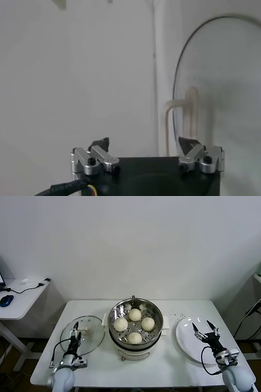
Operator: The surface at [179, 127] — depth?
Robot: 14.4 inches
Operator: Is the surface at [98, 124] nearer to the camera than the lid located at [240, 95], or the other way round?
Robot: The lid located at [240, 95]
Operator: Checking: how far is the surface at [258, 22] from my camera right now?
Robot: 6.0 inches
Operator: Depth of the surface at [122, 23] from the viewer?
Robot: 19.7 inches
